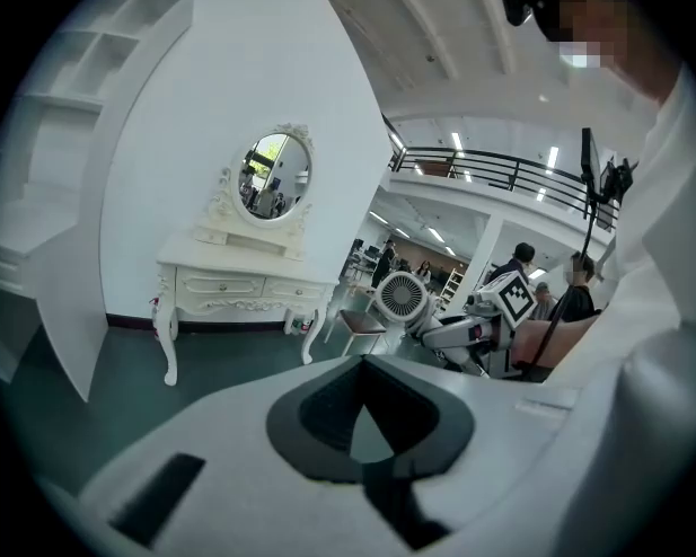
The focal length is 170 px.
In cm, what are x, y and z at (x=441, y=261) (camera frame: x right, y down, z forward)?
(310.4, -57.9, 517.6)

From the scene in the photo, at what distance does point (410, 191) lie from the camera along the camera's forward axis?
3.409 metres

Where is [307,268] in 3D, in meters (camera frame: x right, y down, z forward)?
(-0.274, -0.064, 1.134)

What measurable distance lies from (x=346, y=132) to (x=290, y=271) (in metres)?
1.153

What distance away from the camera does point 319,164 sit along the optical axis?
1.094 metres

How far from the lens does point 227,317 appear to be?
1217 mm

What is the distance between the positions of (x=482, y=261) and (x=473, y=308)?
2888 mm

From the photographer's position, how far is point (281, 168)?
1.004 m

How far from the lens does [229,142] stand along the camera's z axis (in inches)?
27.65

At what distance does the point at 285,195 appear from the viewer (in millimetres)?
1118

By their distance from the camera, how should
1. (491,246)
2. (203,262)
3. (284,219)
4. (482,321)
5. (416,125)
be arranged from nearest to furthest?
(482,321) < (203,262) < (284,219) < (491,246) < (416,125)

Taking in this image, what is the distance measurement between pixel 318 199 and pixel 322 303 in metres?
0.796

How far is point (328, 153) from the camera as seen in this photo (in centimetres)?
109.5

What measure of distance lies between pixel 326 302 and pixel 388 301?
97.3cm

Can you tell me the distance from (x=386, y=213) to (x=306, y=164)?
409.6 centimetres

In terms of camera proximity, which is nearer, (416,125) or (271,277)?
(271,277)

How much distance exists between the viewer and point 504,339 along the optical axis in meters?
0.186

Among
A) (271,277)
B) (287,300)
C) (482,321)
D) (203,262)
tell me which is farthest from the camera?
(287,300)

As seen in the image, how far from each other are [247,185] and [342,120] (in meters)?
0.853

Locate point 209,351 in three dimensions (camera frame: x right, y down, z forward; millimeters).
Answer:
(-1007, 527, 995)

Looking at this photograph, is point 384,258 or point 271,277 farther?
point 384,258

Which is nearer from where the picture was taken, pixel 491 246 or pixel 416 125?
pixel 491 246

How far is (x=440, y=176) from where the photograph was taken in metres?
2.866
